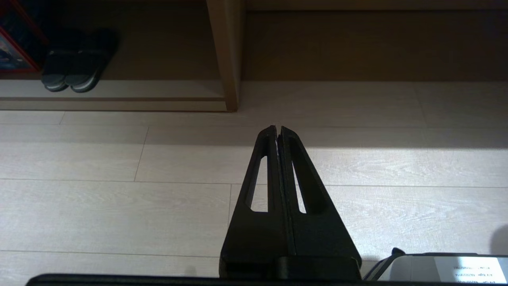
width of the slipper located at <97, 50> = 10.6 centimeters
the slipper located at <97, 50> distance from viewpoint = 87.0 centimeters
